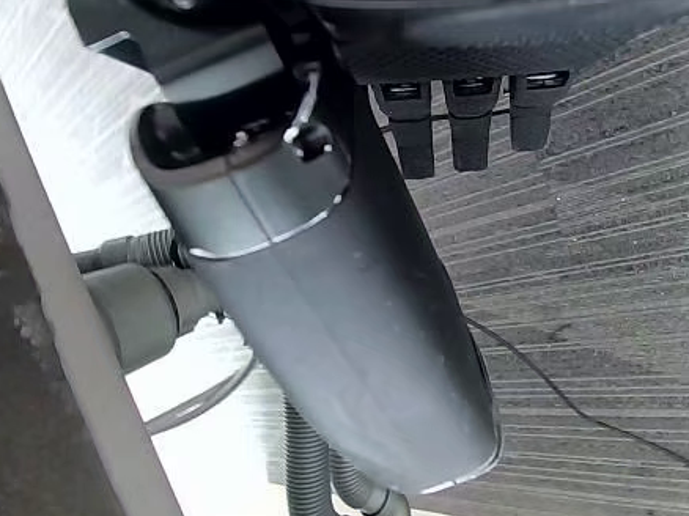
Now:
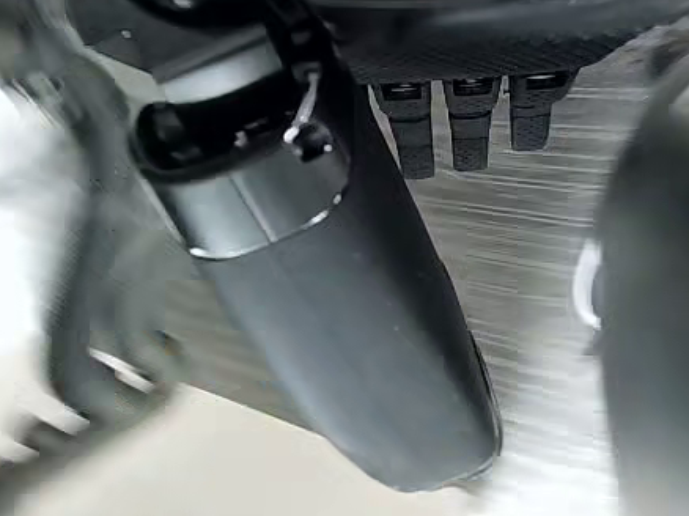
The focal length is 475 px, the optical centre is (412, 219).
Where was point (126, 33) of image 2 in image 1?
on the gripper
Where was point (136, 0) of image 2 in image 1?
on the gripper
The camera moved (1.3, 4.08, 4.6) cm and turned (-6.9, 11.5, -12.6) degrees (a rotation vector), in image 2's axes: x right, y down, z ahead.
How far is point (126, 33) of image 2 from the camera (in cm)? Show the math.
In image 1: it moves with the camera, so can't triangulate
Depth by eye ≈ 5.5 cm
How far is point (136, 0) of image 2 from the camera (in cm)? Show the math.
In image 1: it moves with the camera, so can't triangulate
Depth by eye ≈ 5.3 cm
